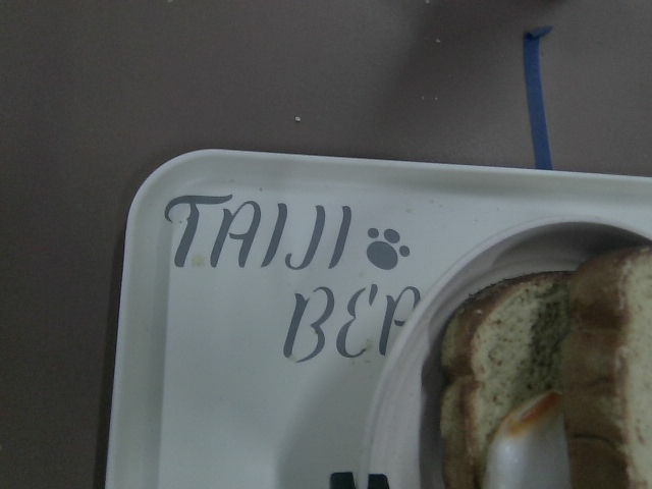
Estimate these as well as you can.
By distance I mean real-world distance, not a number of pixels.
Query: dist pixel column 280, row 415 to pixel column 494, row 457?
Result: 8.0cm
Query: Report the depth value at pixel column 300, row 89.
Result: 23.0cm
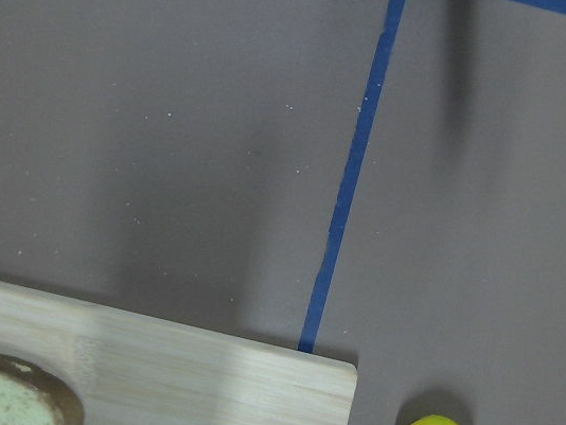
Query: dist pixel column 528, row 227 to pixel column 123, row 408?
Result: 28.7cm
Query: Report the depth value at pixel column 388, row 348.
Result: 32.2cm
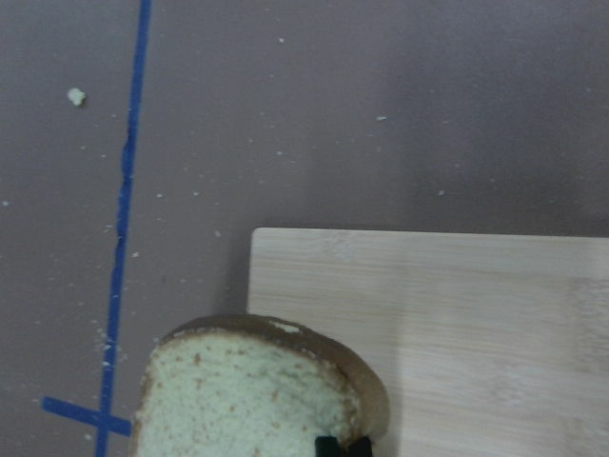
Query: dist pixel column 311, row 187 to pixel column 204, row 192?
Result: 7.3cm
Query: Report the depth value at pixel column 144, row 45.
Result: 30.7cm
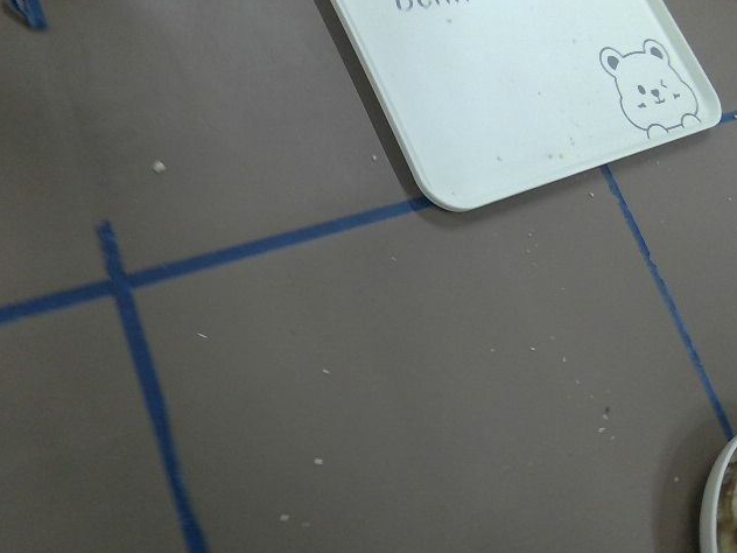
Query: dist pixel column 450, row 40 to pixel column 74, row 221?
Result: 32.1cm
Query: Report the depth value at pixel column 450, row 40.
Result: 45.2cm
